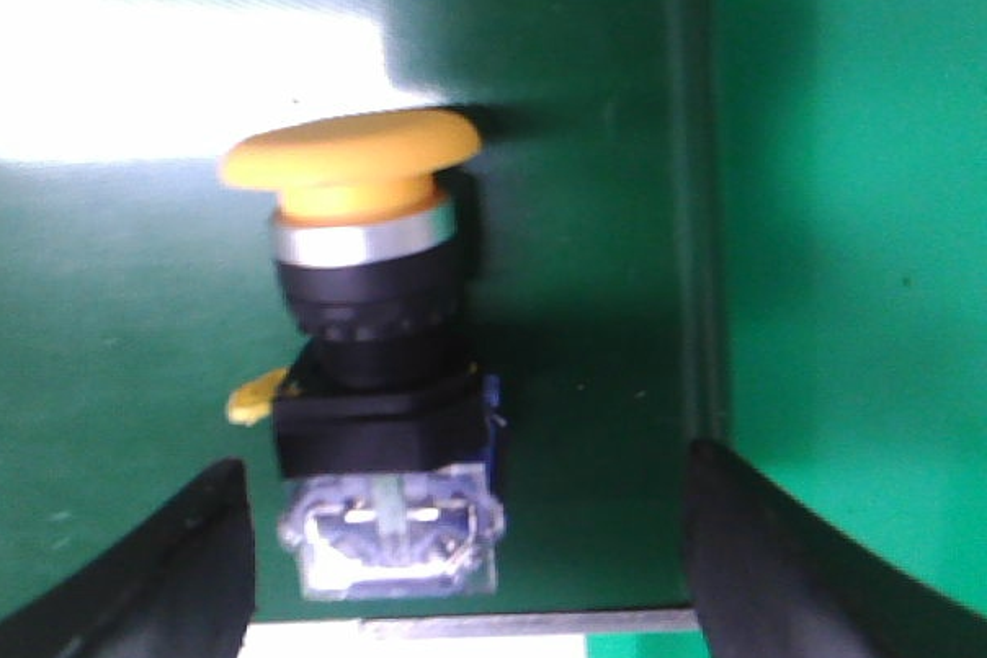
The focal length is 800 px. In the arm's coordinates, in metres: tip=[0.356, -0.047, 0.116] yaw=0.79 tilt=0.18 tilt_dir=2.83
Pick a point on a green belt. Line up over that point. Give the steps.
Green belt: pixel (826, 165)
Where the gripper would land: (487, 461)
Offset right in the picture: about 0.081 m
Offset up in the picture: about 0.043 m
Picture right, in the arm's axes = (cos(yaw), sin(yaw)) = (cos(0.79), sin(0.79)) = (0.704, 0.710)
Picture up, in the arm's axes = (-sin(yaw), cos(yaw)) = (-0.710, 0.704)
Move = offset right * picture right + offset up * picture up = 0.081 * (0.704, 0.710) + 0.043 * (-0.710, 0.704) = (0.026, 0.088) m
Goal = tip + move = (0.356, -0.047) + (0.026, 0.088) = (0.382, 0.041) m
Distance to move = sqrt(0.026^2 + 0.088^2) = 0.092 m
Lined up before the move (within 0.02 m)? 0.092 >= 0.02, so no
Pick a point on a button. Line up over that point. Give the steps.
Button: pixel (375, 345)
Where the gripper would land: (487, 461)
Offset right in the picture: about -0.018 m
Offset up in the picture: about 0.022 m
Picture right, in the arm's axes = (cos(yaw), sin(yaw)) = (cos(0.79), sin(0.79)) = (0.704, 0.710)
Picture up, in the arm's axes = (-sin(yaw), cos(yaw)) = (-0.710, 0.704)
Move = offset right * picture right + offset up * picture up = -0.018 * (0.704, 0.710) + 0.022 * (-0.710, 0.704) = (-0.028, 0.003) m
Goal = tip + move = (0.356, -0.047) + (-0.028, 0.003) = (0.328, -0.044) m
Distance to move = sqrt((-0.028)^2 + 0.003^2) = 0.028 m
Lined up before the move (within 0.02 m)? 0.028 >= 0.02, so no
